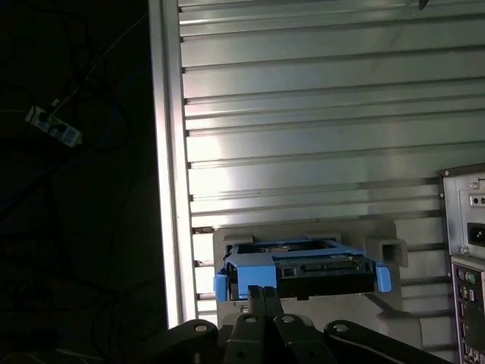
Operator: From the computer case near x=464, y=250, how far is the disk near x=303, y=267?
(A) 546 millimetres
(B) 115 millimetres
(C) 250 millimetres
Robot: C
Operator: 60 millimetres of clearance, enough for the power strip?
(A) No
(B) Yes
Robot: A
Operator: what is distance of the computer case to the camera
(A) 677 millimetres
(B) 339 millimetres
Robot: B
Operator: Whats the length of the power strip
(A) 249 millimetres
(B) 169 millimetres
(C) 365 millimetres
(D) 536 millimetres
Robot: A
